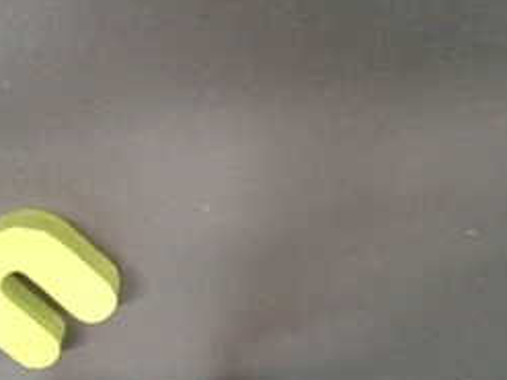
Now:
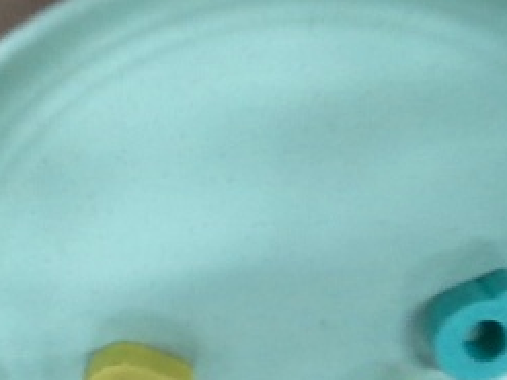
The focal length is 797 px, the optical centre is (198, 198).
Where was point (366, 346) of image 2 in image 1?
out of view
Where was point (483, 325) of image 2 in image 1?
out of view
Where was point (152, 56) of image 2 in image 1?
out of view
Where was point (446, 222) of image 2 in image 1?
out of view
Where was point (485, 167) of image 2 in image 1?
out of view
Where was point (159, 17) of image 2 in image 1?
out of view
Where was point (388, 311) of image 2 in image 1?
out of view
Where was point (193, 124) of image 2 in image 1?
out of view
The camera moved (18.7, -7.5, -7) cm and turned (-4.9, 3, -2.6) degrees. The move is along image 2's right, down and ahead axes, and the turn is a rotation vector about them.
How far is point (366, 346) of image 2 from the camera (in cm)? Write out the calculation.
In image 1: out of view, so can't triangulate
Depth by eye ≈ 18.7 cm
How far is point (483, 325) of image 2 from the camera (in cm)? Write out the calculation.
In image 1: out of view, so can't triangulate
Depth by eye ≈ 18.4 cm
